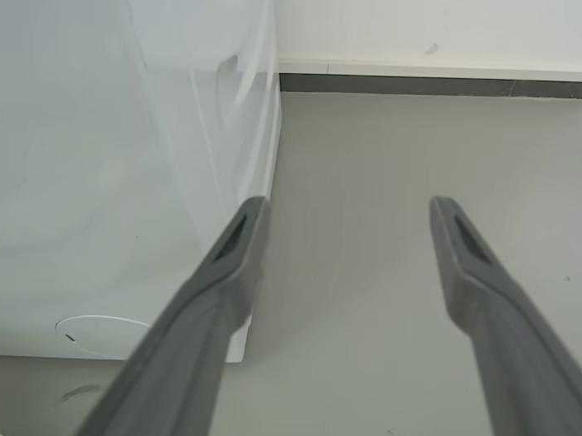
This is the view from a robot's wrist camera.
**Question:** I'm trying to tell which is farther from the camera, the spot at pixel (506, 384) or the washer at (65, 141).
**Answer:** the washer at (65, 141)

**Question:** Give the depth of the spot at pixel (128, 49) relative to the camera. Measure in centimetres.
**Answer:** approximately 18.6 centimetres

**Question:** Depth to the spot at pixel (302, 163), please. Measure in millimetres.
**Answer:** approximately 715 millimetres

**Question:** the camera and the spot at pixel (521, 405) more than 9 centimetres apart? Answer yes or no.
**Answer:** no

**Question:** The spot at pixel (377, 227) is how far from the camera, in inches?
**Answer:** approximately 24.1 inches

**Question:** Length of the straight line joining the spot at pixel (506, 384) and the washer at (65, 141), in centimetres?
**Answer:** approximately 23.8 centimetres

